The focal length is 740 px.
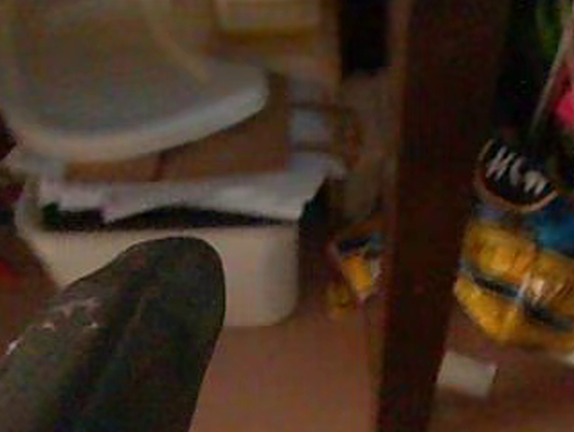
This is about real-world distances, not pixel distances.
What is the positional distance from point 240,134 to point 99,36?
23.4 cm

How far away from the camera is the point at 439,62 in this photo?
18.18 inches

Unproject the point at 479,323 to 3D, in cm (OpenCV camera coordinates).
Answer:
(23.9, 13.4, 88.9)

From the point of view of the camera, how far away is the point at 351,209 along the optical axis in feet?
3.240

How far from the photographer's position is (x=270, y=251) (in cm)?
86.3

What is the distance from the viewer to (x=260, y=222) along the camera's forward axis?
33.12 inches

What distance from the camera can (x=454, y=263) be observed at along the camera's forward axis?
60.6 centimetres

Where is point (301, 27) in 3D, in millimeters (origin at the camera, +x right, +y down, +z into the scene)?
(20, -240, 958)

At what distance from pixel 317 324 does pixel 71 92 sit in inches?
16.27

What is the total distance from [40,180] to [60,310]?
819 mm

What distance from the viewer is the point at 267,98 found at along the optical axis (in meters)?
0.917

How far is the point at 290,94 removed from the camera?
3.067 feet

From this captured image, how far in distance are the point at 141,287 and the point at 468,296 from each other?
0.838 m

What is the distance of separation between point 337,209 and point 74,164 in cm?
33.0

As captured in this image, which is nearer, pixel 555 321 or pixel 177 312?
pixel 177 312

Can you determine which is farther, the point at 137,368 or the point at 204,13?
the point at 204,13

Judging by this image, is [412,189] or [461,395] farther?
[461,395]

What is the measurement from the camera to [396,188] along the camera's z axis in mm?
545

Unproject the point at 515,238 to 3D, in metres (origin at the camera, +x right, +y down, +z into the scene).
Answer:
(0.268, 0.026, 0.839)

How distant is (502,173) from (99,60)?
510 millimetres

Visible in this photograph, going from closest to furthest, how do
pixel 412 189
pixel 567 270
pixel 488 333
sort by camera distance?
pixel 412 189
pixel 567 270
pixel 488 333

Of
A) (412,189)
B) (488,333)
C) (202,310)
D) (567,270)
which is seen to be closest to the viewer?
(202,310)

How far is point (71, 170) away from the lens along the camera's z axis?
2.801 ft
